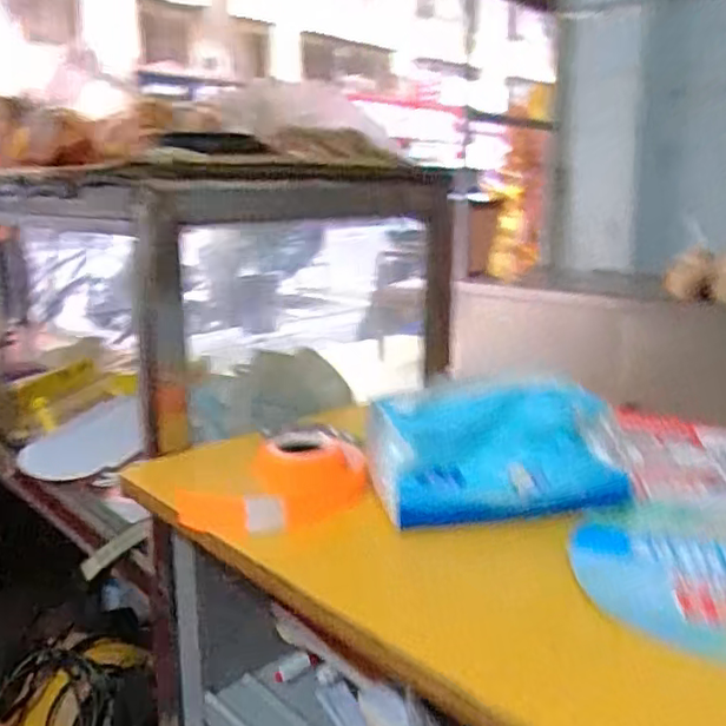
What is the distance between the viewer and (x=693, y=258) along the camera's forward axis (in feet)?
8.060

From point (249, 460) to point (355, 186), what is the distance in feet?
0.951

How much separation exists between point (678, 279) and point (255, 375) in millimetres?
2022

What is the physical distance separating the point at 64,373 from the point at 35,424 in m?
0.109

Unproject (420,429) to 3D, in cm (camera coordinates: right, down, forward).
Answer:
(3.6, 4.2, 45.1)

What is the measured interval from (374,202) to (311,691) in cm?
44.1

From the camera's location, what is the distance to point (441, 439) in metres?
0.453

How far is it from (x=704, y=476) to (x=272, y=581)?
1.030 ft

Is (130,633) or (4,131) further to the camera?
(130,633)

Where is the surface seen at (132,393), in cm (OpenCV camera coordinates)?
(-30.7, 4.0, 95.1)

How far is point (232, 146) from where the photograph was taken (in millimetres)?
604

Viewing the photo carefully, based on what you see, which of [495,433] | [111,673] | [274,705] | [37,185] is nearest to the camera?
[495,433]

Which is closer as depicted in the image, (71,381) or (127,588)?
(71,381)

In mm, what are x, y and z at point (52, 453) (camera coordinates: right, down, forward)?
(-361, 105, 831)

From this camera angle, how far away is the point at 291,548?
1.480 feet

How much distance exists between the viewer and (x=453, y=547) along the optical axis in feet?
1.488

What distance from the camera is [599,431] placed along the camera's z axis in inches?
18.45

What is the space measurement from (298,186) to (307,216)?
64mm

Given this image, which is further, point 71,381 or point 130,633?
point 130,633

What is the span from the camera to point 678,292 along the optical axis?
236.7 cm

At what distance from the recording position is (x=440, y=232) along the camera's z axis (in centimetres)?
78.1

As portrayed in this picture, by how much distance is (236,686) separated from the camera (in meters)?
0.568

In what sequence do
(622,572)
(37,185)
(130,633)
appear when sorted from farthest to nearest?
1. (130,633)
2. (37,185)
3. (622,572)
